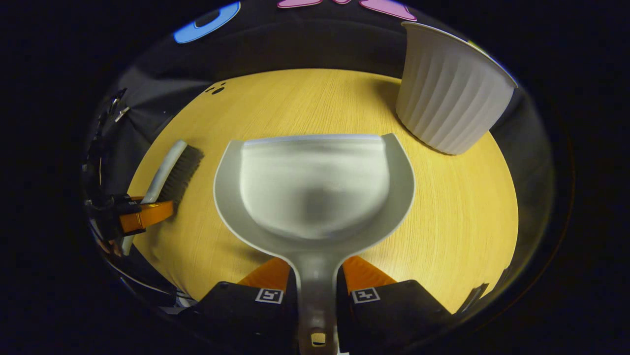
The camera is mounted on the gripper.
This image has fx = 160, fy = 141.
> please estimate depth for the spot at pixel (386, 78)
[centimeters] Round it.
About 38 cm from the camera.
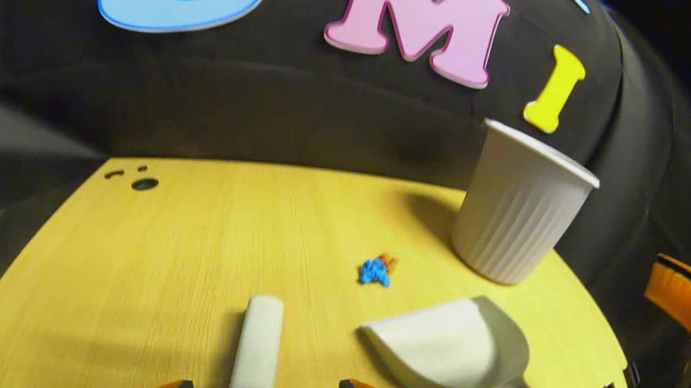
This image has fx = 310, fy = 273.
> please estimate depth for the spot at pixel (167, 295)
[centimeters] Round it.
About 25 cm from the camera.
